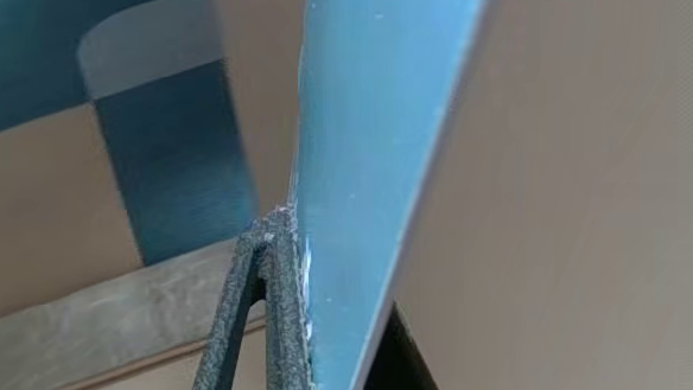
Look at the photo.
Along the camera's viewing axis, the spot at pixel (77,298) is 4 ft out.
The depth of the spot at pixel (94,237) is 5 ft.
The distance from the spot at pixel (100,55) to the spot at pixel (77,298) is 3 ft.
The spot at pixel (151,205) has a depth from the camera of 5 ft.
